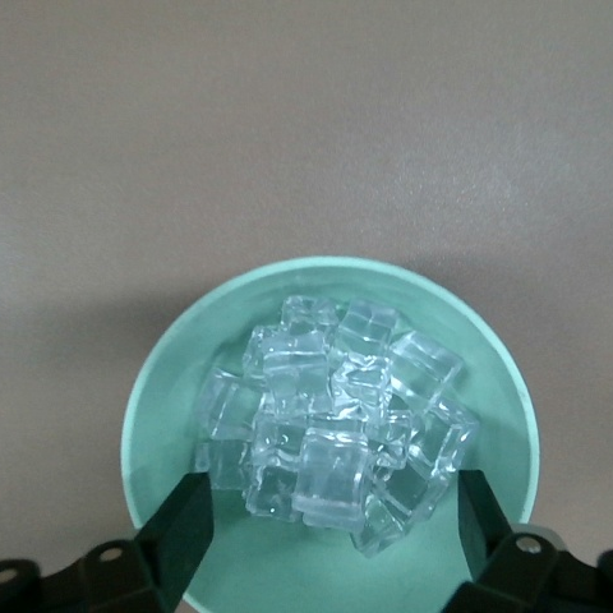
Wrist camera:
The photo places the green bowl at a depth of 18.5 centimetres.
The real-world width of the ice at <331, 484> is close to 2.5 centimetres.
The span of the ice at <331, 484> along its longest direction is 3.5 centimetres.
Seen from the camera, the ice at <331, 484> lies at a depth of 18.4 centimetres.
